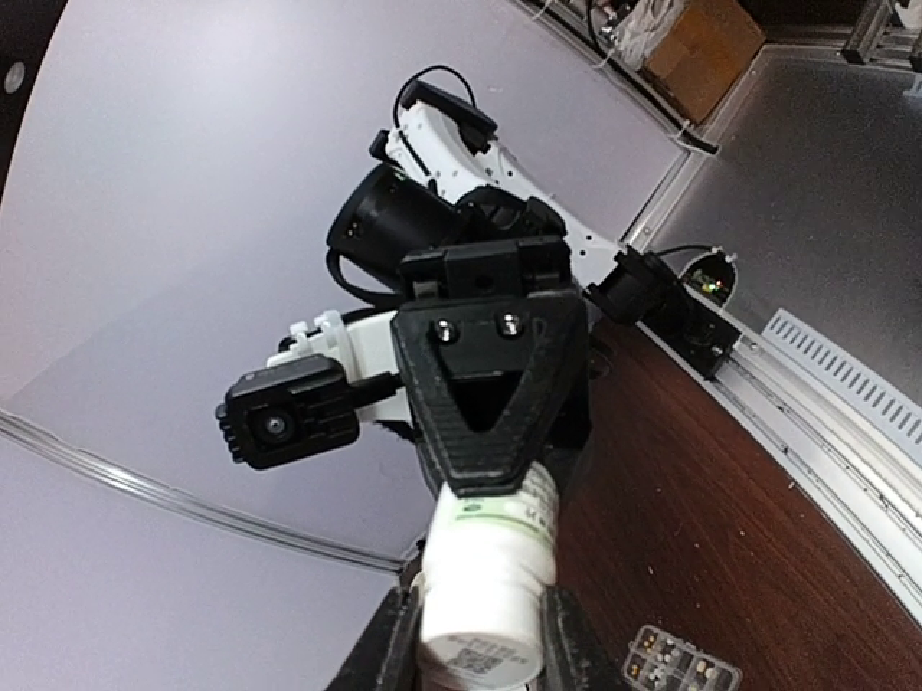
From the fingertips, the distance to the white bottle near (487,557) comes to 1.6 centimeters.
